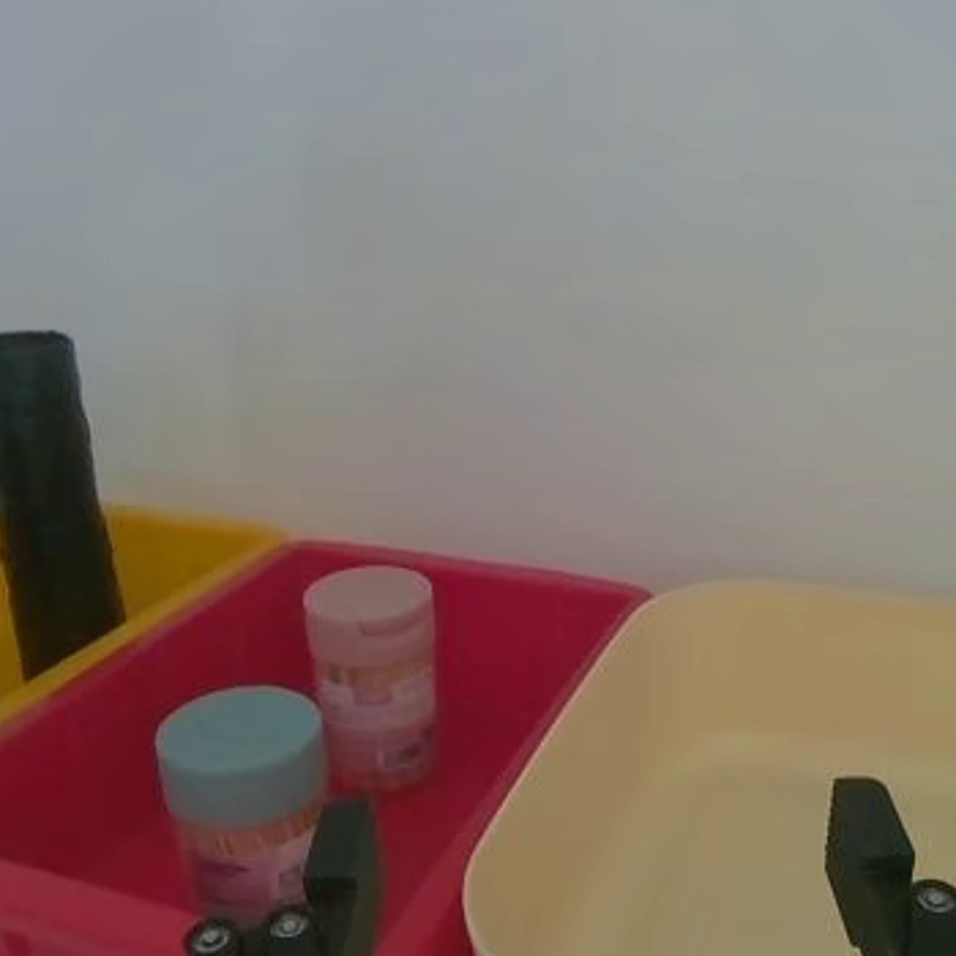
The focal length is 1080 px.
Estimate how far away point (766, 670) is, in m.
0.444
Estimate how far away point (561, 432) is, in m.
0.498
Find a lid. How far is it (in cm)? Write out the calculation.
Position in the image: (244, 749)
Edge pixels: (158, 768), (321, 745)
Span in the image = √((321 − 158)² + (768 − 745)²) = 165 px
Real span ≈ 4.6 cm
Depth = focal length × real span / span in the image = 1080 × 4.6 / 165 = 30.1 cm
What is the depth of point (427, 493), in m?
0.532
